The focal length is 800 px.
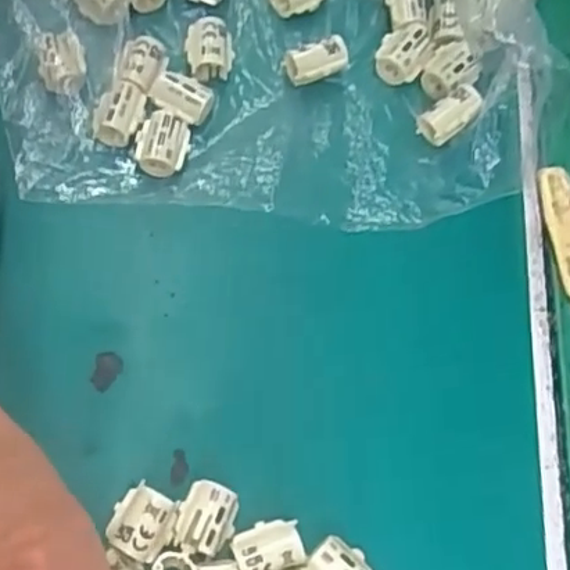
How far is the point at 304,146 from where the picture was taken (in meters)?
0.306

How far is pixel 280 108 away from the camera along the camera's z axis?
0.318 m

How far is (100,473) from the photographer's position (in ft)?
0.846

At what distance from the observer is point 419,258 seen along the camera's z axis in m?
0.294

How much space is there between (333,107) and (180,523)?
0.169m

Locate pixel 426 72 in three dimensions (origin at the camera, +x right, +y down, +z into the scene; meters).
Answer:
(0.053, -0.082, 0.323)

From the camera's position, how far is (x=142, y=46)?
0.997ft

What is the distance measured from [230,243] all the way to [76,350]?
0.221 feet

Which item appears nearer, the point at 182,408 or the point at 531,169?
the point at 182,408

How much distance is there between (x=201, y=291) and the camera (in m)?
0.286

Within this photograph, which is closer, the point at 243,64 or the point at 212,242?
the point at 212,242

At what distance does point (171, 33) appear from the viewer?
1.061ft

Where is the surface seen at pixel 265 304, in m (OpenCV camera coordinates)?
(-0.008, 0.007, 0.288)

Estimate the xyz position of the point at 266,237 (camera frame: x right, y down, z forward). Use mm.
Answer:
(-7, -17, 289)

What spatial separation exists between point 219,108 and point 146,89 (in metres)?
0.030

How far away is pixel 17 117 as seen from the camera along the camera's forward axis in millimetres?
298

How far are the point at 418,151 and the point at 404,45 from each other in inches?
1.65

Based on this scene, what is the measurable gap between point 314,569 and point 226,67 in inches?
7.40

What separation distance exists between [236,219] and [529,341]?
11.2 cm

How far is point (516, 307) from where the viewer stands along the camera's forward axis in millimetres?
297
